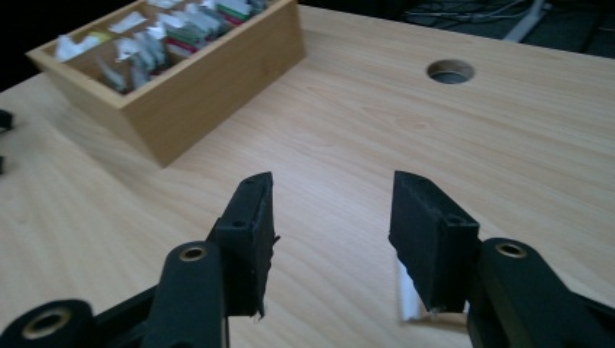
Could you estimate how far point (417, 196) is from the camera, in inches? approximately 3.3 in
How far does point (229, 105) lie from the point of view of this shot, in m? approximately 0.345 m
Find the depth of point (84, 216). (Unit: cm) approximately 28.6 cm
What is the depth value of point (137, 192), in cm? approximately 29.7 cm
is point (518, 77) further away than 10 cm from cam yes
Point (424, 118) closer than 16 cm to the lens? no
